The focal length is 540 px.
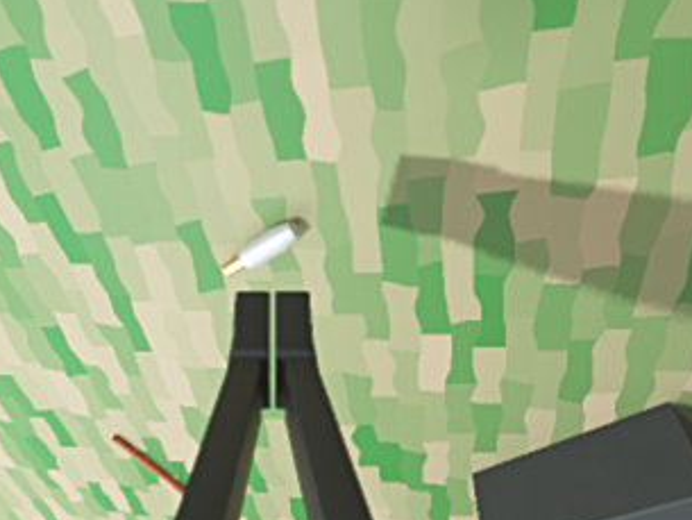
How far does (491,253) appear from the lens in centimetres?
19.0

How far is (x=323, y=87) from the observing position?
0.503ft

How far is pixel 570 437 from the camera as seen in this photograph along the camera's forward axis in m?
0.251

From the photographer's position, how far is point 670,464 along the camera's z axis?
8.61 inches

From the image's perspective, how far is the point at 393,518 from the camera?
0.309 meters

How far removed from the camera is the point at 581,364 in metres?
0.222

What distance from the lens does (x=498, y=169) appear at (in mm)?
169
